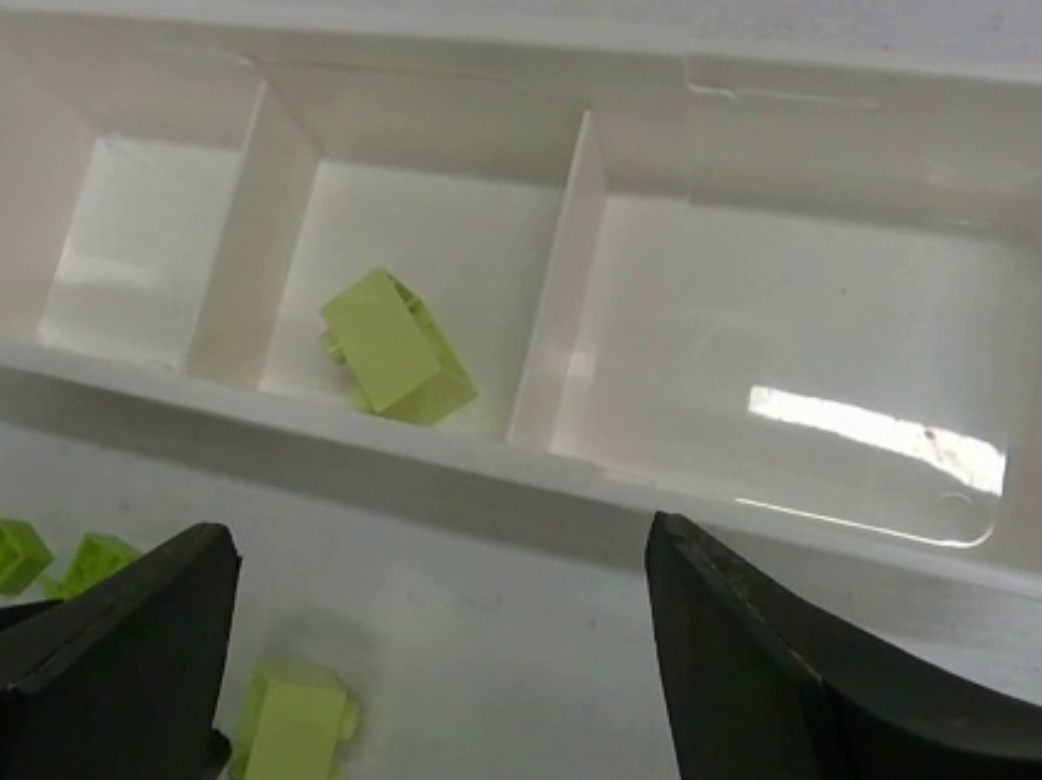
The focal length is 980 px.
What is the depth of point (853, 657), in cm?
8.9
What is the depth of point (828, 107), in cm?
20.4
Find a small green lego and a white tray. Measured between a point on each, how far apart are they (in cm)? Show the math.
Small green lego: pixel (383, 334), depth ≈ 23.1 cm
White tray: pixel (855, 307), depth ≈ 23.7 cm
Offset in the image plane ≈ 11.5 cm
Depth offset = 23.7 - 23.1 = 0.6 cm
Straight-line distance = sqrt(offset in the image plane^2 + depth offset^2) = sqrt(11.5^2 + 0.6^2) = 11.5 cm
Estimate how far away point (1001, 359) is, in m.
0.226
